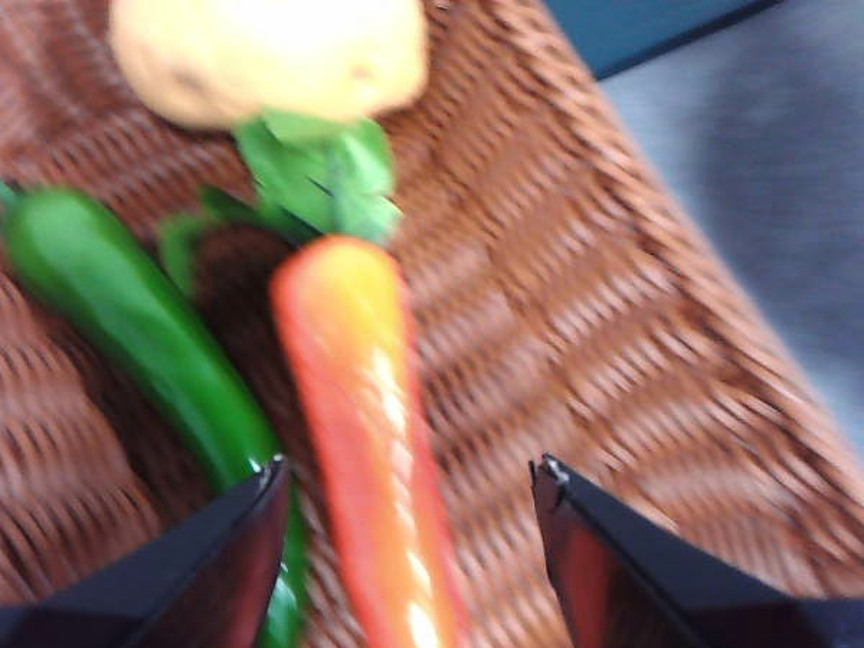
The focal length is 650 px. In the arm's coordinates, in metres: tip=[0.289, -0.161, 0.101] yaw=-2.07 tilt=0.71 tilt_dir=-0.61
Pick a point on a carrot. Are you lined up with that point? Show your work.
Carrot: pixel (367, 448)
Going straight down, the gripper lands at: (400, 525)
Offset right in the picture ~ -0.009 m
Offset up in the picture ~ 0.019 m
Picture right, in the arm's axes = (cos(yaw), sin(yaw)) = (cos(-2.07), sin(-2.07)) = (-0.479, -0.878)
Picture up, in the arm's axes = (-sin(yaw), cos(yaw)) = (0.878, -0.479)
Move = offset right * picture right + offset up * picture up = -0.009 * (-0.479, -0.878) + 0.019 * (0.878, -0.479) = (0.021, -0.001) m
New position = tip + move = (0.289, -0.161) + (0.021, -0.001) = (0.310, -0.162) m
Distance to move = sqrt(0.021**2 + (-0.001)**2) = 0.021 m
Lined up (within 0.02 m)? 0.021 >= 0.02, so no
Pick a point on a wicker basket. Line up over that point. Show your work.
Wicker basket: pixel (591, 390)
Going straight down, the gripper lands at: (400, 525)
Offset right in the picture ~ 0.063 m
Offset up in the picture ~ 0.043 m
Picture right, in the arm's axes = (cos(yaw), sin(yaw)) = (cos(-2.07), sin(-2.07)) = (-0.479, -0.878)
Picture up, in the arm's axes = (-sin(yaw), cos(yaw)) = (0.878, -0.479)
Move = offset right * picture right + offset up * picture up = 0.063 * (-0.479, -0.878) + 0.043 * (0.878, -0.479) = (0.008, -0.076) m
New position = tip + move = (0.289, -0.161) + (0.008, -0.076) = (0.297, -0.237) m
Distance to move = sqrt(0.008**2 + (-0.076)**2) = 0.076 m
Lined up before moving (within 0.02 m)? 0.076 >= 0.02, so no
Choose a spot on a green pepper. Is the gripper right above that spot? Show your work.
Green pepper: pixel (131, 331)
Going straight down, the gripper lands at: (400, 525)
Offset right in the picture ~ -0.073 m
Offset up in the picture ~ 0.051 m
Picture right, in the arm's axes = (cos(yaw), sin(yaw)) = (cos(-2.07), sin(-2.07)) = (-0.479, -0.878)
Picture up, in the arm's axes = (-sin(yaw), cos(yaw)) = (0.878, -0.479)
Move = offset right * picture right + offset up * picture up = -0.073 * (-0.479, -0.878) + 0.051 * (0.878, -0.479) = (0.080, 0.040) m
New position = tip + move = (0.289, -0.161) + (0.080, 0.040) = (0.369, -0.121) m
Distance to move = sqrt(0.080**2 + 0.040**2) = 0.089 m
Lined up (within 0.02 m)? 0.089 >= 0.02, so no
